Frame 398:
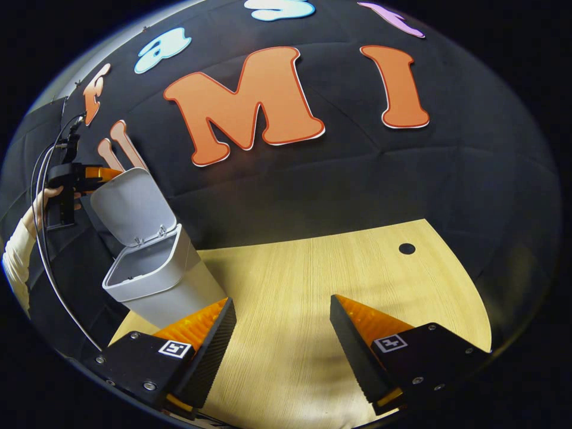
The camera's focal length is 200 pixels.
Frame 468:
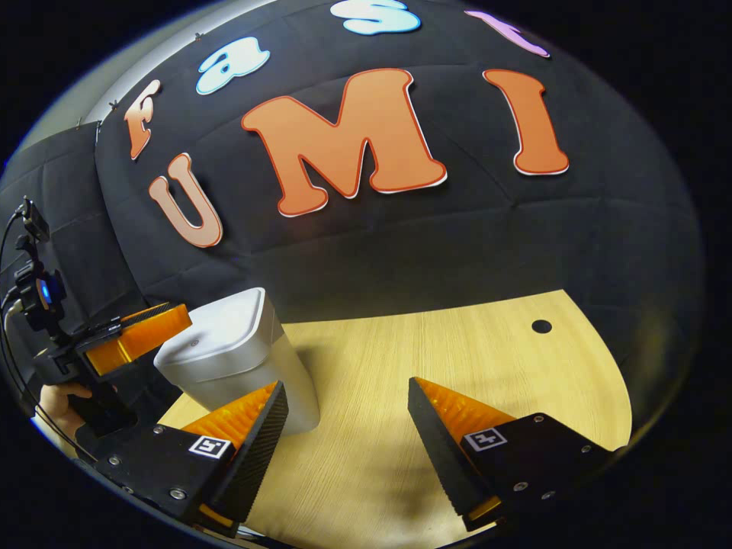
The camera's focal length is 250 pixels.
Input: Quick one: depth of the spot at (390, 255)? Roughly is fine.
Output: around 544 millimetres
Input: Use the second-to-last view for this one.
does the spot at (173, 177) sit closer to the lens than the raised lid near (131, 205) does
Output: no
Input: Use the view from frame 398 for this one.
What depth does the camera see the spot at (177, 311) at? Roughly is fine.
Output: around 312 millimetres
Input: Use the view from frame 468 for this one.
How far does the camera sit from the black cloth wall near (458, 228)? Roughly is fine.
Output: around 483 millimetres
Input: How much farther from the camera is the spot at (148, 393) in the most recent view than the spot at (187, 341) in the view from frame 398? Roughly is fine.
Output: 485 millimetres
